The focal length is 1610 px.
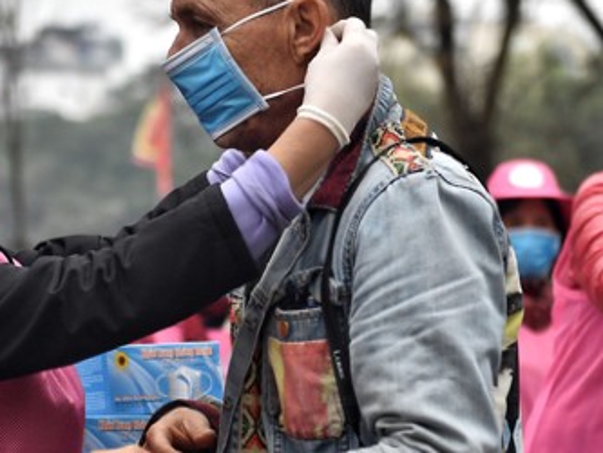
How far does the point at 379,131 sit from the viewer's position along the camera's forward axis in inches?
92.0

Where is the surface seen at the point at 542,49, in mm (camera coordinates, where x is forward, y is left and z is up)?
(35409, -5280, 3865)

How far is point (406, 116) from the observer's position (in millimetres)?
2419

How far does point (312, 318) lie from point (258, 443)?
8.5 inches

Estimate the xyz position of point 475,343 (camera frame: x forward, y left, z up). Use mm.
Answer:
(2101, -228, -153)

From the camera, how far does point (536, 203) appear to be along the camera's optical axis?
6432 millimetres

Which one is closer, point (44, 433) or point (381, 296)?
point (381, 296)

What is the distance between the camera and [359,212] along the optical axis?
7.28 feet

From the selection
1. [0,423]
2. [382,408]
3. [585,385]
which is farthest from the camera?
[585,385]

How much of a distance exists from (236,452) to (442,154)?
0.52 meters

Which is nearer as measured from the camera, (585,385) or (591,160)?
(585,385)

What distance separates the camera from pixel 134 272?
2.26m

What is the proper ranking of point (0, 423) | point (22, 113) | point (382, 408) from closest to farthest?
point (382, 408)
point (0, 423)
point (22, 113)

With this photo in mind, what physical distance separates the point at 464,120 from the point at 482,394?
2052cm

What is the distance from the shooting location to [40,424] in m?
2.62

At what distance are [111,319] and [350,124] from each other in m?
0.43

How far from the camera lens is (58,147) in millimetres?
51191

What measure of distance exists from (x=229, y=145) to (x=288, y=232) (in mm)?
209

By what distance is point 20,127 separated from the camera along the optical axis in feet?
100

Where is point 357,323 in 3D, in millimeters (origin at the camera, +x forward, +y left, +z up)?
(2132, -75, -129)

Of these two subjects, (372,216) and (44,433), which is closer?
(372,216)

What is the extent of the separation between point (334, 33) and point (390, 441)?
600mm

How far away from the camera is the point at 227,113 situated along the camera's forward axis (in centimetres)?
241
